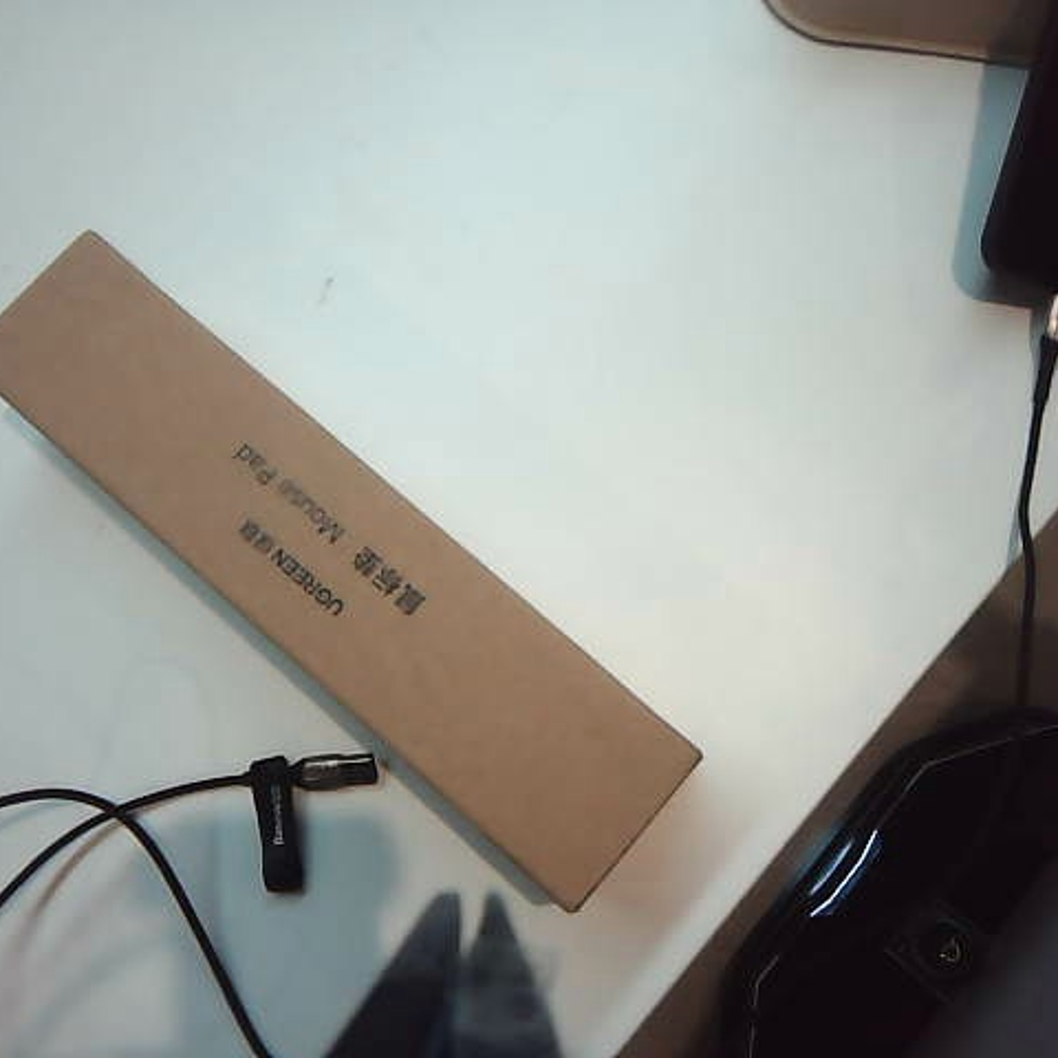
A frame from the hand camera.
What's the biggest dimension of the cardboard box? 29.2 centimeters
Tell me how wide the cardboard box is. 6.5 centimeters
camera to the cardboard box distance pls 34.4 centimeters
